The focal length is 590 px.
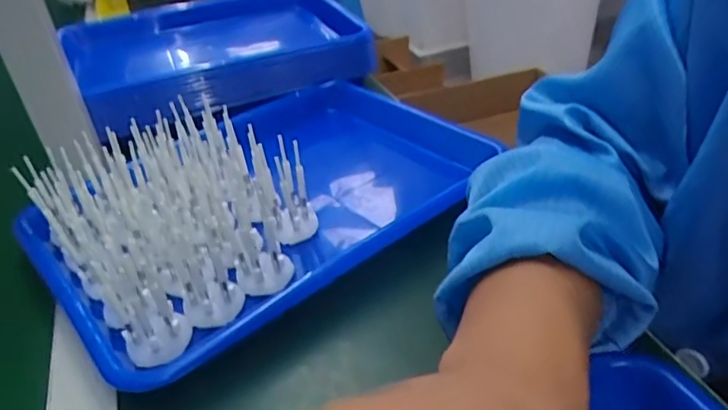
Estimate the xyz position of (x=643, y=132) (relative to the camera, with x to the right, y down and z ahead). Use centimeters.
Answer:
(15.2, -3.9, 32.1)

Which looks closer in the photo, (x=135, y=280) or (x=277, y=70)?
(x=135, y=280)

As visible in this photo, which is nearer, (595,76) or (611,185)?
(611,185)

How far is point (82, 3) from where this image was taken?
1.044 meters

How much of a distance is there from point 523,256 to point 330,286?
0.161 metres

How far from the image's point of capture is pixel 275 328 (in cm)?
37.2

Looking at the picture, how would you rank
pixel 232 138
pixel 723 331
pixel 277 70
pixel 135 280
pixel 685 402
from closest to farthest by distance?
pixel 685 402
pixel 723 331
pixel 135 280
pixel 232 138
pixel 277 70

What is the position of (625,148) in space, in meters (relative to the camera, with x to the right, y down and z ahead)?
(0.145, -0.031, 0.327)

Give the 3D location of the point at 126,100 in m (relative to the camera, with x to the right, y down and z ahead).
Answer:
(-0.217, -0.095, 0.539)

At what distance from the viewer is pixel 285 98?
0.610 metres

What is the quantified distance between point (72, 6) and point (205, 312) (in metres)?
0.920

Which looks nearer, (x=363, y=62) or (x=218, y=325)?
(x=218, y=325)

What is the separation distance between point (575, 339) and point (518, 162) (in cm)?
13.2

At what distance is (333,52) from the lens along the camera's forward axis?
0.618 m

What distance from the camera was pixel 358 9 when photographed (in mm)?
2452

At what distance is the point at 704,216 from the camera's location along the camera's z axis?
0.966 ft

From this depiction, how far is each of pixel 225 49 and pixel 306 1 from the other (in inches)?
5.50

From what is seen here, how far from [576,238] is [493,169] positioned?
0.309 feet

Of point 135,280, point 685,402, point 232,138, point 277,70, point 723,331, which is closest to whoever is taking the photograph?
point 685,402

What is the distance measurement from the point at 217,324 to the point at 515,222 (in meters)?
0.198

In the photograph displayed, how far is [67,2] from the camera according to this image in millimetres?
1041

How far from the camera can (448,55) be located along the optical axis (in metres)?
2.577

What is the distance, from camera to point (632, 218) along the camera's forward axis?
30.0cm
